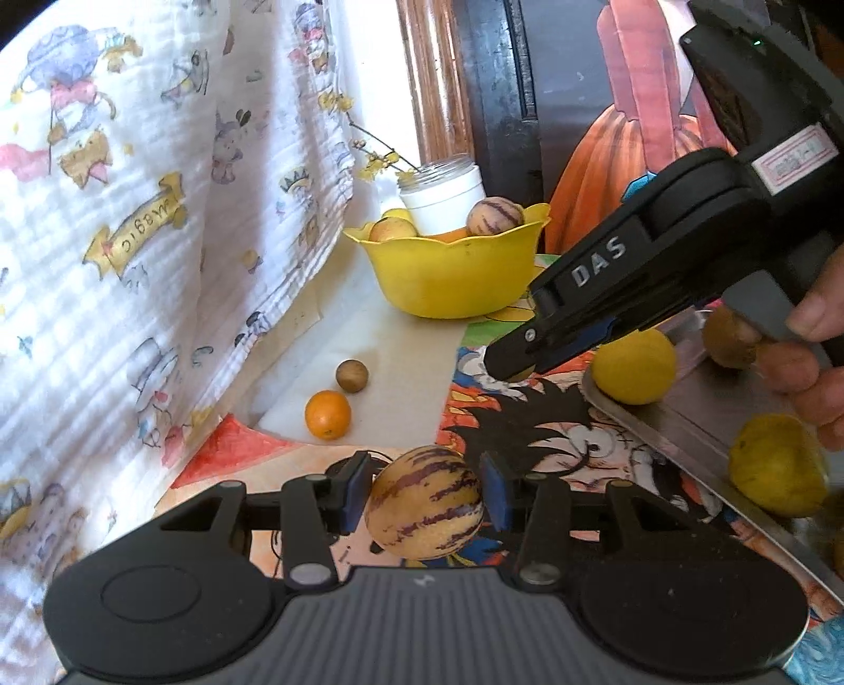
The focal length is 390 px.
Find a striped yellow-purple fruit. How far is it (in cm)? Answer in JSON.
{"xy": [423, 510], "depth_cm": 13.0}
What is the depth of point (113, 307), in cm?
12.8
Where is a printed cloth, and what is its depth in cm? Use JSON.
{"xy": [177, 160], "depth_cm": 15.0}
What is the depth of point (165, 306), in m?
0.161
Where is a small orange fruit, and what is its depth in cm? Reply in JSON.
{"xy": [326, 412], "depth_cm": 25.5}
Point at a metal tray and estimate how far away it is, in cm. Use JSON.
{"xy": [699, 419], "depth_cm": 22.5}
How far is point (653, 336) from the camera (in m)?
0.236
